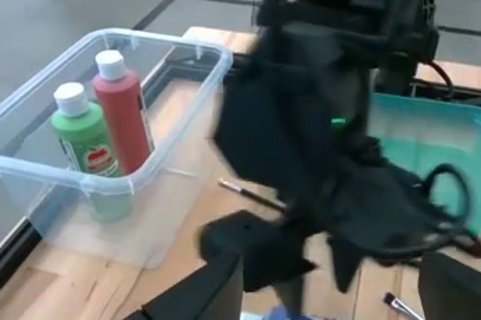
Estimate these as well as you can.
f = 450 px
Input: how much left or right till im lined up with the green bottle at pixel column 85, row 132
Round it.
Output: 22 cm to the left
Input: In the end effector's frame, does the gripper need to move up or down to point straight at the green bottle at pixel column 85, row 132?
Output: down
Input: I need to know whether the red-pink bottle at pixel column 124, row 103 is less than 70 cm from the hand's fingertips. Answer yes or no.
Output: yes
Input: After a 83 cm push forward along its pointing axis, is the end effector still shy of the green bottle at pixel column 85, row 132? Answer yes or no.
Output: no
